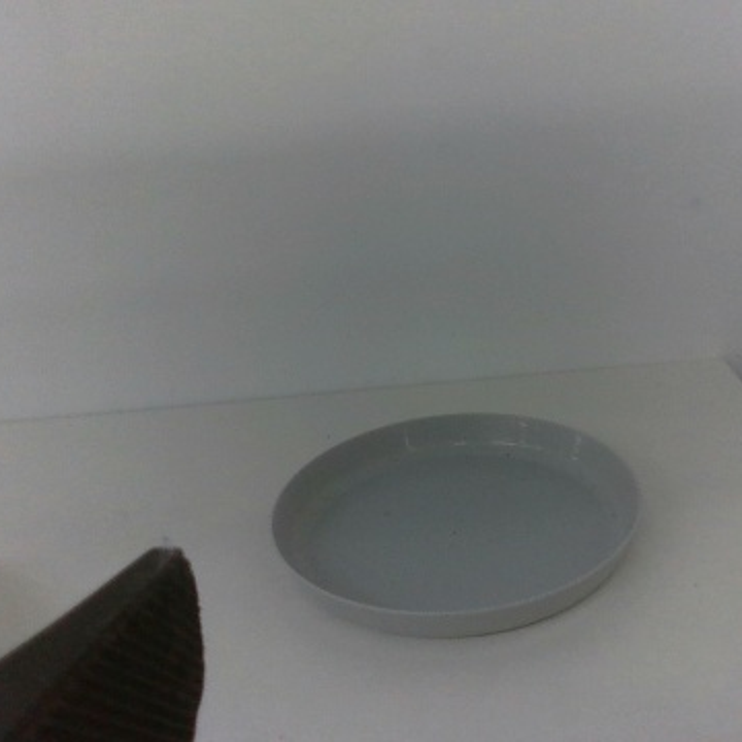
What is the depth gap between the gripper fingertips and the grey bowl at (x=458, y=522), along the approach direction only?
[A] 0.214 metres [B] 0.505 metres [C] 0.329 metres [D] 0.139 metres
C

